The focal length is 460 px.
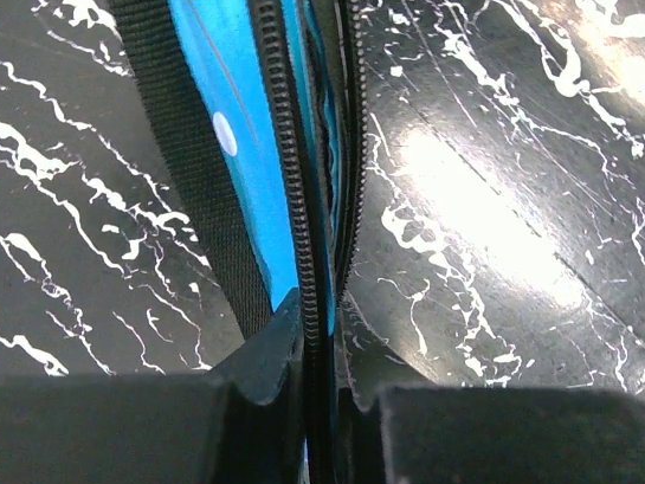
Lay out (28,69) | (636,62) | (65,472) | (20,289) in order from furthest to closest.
1. (20,289)
2. (28,69)
3. (636,62)
4. (65,472)

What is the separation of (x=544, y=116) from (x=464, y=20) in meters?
0.07

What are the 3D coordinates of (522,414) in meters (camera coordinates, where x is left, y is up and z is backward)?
(-0.015, -0.013, -0.034)

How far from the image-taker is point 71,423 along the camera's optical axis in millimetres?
33

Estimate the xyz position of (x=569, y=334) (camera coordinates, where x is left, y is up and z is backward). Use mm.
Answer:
(-159, -59, -294)

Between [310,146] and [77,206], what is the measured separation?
0.26 metres

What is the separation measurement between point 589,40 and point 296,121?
249 mm

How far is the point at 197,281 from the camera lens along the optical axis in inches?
12.14

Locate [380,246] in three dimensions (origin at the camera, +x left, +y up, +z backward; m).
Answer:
(-0.037, -0.003, -0.294)

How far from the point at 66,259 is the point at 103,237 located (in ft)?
0.10

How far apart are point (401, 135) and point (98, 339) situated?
0.810 feet

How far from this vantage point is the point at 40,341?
0.33 meters

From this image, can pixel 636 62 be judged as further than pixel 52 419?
Yes

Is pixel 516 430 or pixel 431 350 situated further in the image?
pixel 431 350

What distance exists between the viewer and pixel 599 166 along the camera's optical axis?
276mm

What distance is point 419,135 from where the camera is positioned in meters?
0.28

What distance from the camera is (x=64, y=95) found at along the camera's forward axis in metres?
0.29

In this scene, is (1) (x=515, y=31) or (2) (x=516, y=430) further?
(1) (x=515, y=31)

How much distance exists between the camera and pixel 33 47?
29.1 cm

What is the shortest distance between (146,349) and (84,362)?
47 mm

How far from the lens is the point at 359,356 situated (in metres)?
0.09

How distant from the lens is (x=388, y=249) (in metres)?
0.29

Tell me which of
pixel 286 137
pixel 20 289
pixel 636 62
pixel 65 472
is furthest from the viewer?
pixel 20 289
